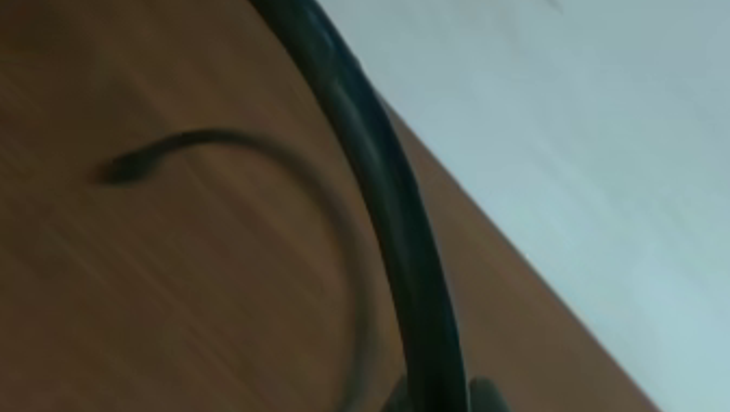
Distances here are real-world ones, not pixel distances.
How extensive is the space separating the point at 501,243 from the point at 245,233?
0.229 metres

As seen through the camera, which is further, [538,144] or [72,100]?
[538,144]

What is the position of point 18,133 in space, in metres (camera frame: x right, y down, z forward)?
(-0.184, -0.040, 0.401)

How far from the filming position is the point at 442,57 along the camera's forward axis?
1.629 ft

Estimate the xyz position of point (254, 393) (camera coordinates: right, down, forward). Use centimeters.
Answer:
(-6.3, 11.0, 43.3)

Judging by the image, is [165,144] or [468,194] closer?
[165,144]

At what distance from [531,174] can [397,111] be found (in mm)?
117

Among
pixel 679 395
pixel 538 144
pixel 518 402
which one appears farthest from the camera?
pixel 679 395

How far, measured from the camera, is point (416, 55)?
1.663ft

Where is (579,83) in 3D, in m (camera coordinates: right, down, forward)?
(0.143, -0.081, 0.451)

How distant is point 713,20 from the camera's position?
1.238 feet

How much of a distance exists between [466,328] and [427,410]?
0.471m

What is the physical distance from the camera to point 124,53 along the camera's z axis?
44.8 centimetres

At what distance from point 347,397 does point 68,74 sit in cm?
25.7

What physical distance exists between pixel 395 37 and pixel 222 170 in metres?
0.155

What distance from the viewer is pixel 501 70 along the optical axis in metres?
0.477

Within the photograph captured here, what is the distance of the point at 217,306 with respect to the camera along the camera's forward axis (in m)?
0.435

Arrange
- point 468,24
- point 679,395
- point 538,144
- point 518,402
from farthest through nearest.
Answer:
point 679,395
point 518,402
point 538,144
point 468,24

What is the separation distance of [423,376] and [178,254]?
36.8cm

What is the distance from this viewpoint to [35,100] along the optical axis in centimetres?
41.1

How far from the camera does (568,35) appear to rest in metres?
0.433

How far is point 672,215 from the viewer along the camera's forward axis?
0.484 metres

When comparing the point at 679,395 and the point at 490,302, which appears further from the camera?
the point at 679,395
